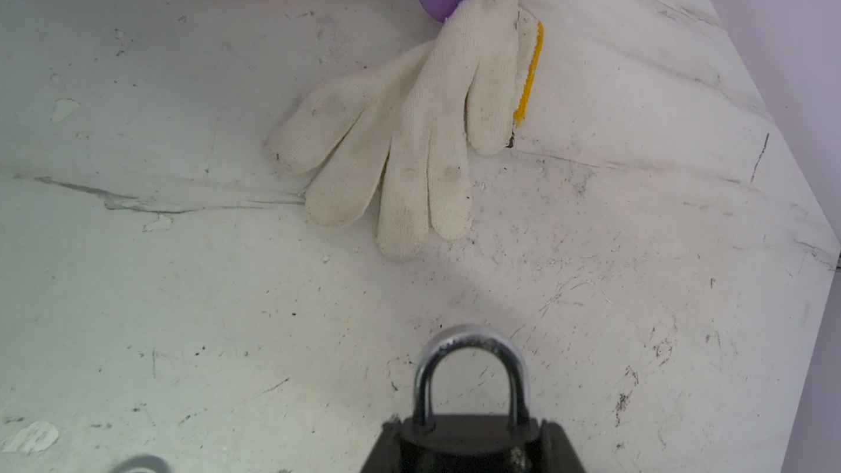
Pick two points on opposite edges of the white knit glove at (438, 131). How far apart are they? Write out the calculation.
True size ≈ 17.0 cm
Opposite edges: (308, 212), (529, 76)
Size in the image = sqrt((529 - 308)^2 + (212 - 76)^2) = 259 px
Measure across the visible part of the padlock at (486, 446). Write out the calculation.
True size ≈ 3.0 cm
Opposite edges: (401, 446), (539, 446)
Size in the image = 539 - 401 = 138 px
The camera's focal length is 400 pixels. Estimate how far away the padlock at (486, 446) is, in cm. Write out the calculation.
Distance from the camera = focal length * true size / size in the image = 400 * 3.0 / 138 = 8.7 cm
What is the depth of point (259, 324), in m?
0.207
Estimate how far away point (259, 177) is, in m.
0.206
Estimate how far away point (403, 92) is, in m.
0.229
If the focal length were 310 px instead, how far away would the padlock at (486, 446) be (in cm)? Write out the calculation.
Distance from the camera = focal length * true size / size in the image = 310 * 3.0 / 138 = 6.7 cm
